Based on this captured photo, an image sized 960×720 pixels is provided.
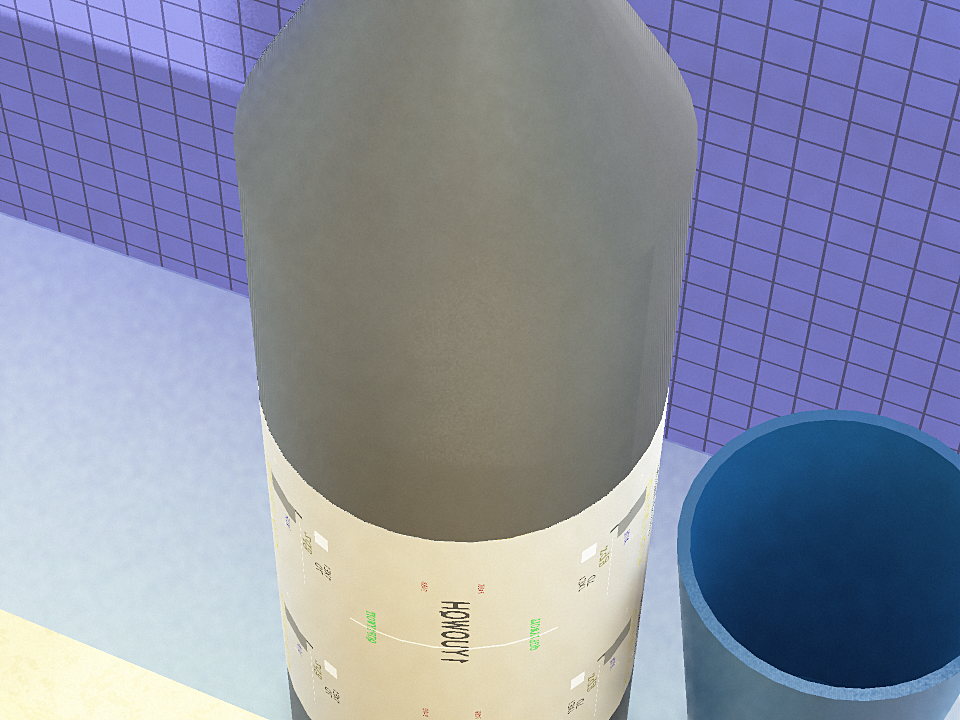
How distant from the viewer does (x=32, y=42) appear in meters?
0.936

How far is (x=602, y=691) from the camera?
615 millimetres

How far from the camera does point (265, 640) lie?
69.5 cm

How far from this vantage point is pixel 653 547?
0.713 metres

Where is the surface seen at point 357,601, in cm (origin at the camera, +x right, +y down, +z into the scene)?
(-2.6, 5.2, 56.1)

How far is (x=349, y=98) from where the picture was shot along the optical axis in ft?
1.494

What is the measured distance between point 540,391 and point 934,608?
0.182m

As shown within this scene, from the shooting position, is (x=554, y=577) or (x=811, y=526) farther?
(x=811, y=526)

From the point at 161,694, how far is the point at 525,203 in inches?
4.18

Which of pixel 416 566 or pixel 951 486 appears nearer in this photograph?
pixel 416 566

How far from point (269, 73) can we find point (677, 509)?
274mm

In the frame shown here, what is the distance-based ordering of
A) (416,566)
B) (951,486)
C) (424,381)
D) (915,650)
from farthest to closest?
(915,650)
(951,486)
(416,566)
(424,381)

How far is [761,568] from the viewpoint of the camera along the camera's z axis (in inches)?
25.46

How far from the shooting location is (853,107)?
0.795 m

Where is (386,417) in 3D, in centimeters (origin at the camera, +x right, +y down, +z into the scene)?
(-1.8, 1.1, 49.7)

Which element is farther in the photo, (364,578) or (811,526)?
(811,526)

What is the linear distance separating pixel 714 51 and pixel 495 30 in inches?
14.43

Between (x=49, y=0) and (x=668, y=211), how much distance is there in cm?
48.3

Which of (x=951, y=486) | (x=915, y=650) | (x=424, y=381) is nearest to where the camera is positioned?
(x=424, y=381)

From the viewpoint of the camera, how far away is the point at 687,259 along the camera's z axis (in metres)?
0.886

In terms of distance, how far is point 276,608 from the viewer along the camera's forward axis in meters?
0.701

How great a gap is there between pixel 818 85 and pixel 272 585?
0.233 meters

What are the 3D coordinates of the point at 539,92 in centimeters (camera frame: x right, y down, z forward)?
(1.0, -4.6, 45.0)
